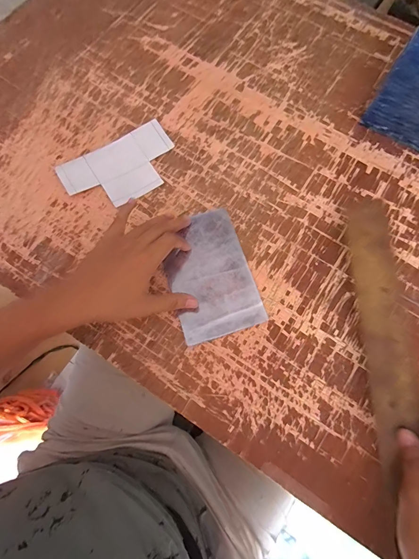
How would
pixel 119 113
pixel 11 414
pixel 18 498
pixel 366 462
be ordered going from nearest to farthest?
pixel 18 498
pixel 366 462
pixel 119 113
pixel 11 414

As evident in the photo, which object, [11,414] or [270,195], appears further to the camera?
[11,414]

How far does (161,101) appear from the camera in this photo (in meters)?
0.487

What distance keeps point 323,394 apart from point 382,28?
66.4 cm

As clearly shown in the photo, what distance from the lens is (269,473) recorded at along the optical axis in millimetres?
326

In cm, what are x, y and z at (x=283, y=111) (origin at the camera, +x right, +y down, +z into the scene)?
(12.1, -27.5, 48.8)

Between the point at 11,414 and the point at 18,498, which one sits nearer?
the point at 18,498

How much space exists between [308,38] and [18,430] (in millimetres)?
1227

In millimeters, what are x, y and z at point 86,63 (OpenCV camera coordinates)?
(-210, -369, 509)

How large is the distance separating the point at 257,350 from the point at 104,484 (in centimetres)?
24.4

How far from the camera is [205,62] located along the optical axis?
0.517 metres

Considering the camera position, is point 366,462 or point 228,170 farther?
point 228,170

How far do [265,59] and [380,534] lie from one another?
0.685 metres

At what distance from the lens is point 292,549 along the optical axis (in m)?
1.032

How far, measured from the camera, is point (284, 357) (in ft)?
1.201

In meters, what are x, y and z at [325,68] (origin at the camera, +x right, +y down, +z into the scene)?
(0.201, -0.366, 0.519)

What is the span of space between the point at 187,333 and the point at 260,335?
9.2 cm

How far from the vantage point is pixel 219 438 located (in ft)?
1.117

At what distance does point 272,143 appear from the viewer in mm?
468

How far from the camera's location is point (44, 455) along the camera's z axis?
466 mm

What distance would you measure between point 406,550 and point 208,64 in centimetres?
67.1

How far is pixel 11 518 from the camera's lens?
26.5 centimetres

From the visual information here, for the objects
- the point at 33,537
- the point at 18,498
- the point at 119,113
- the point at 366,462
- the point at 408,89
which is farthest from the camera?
the point at 119,113
